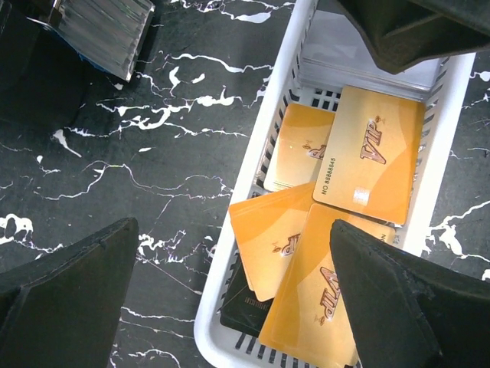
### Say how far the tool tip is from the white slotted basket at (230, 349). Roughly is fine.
9 centimetres.

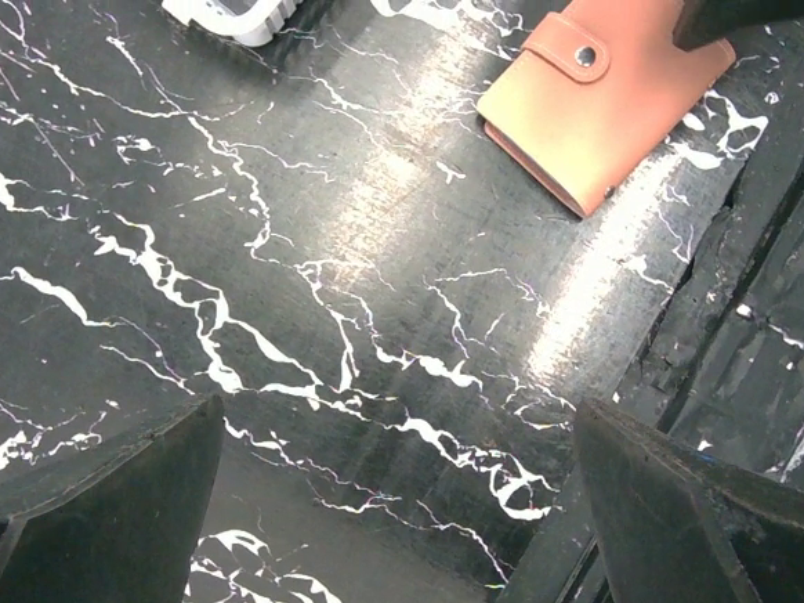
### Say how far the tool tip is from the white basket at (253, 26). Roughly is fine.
21 centimetres.

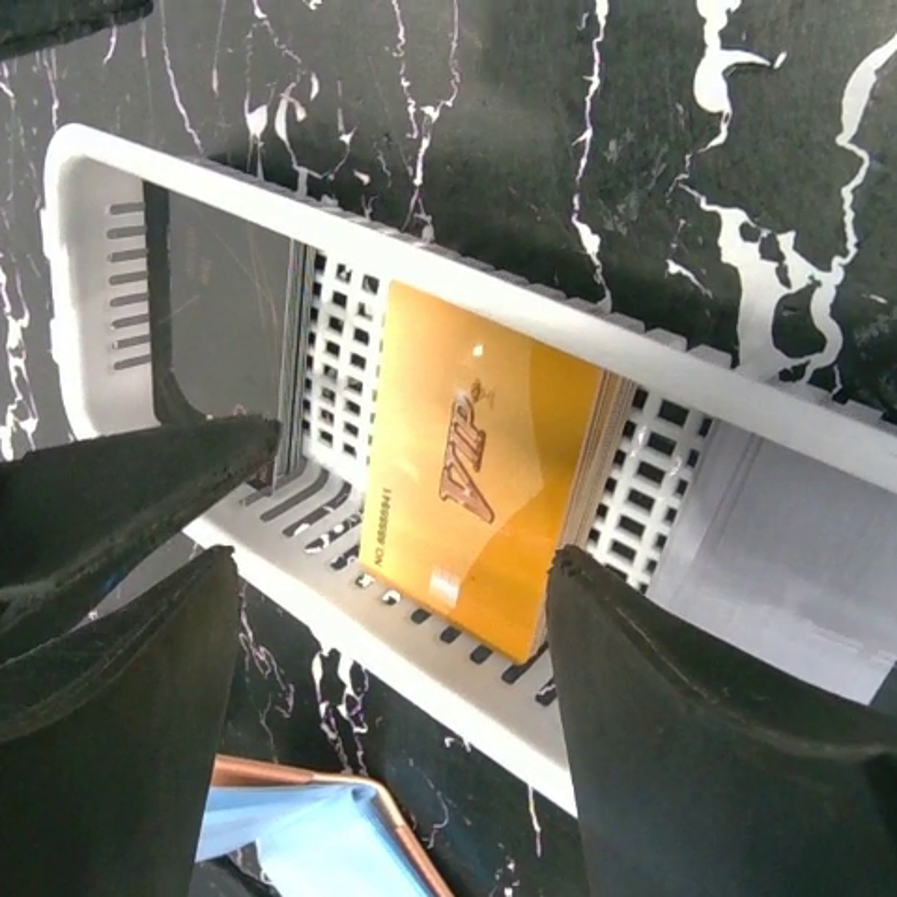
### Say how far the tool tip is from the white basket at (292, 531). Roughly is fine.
9 centimetres.

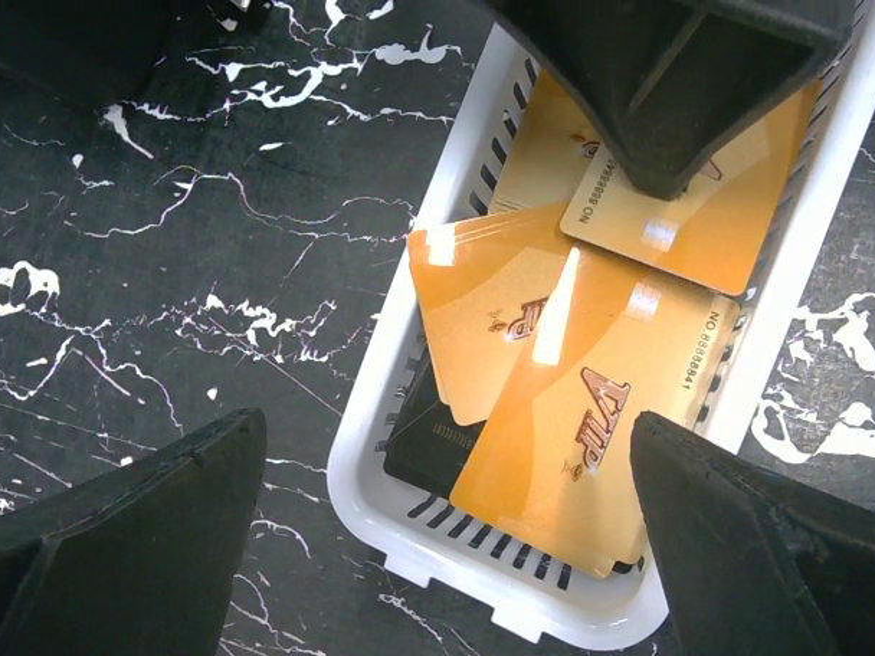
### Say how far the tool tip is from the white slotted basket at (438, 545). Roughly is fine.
5 centimetres.

